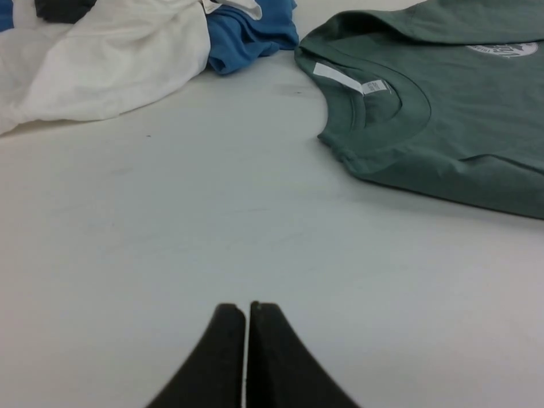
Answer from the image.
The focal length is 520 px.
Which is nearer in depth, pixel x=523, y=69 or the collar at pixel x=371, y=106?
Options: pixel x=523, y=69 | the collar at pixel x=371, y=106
the collar at pixel x=371, y=106
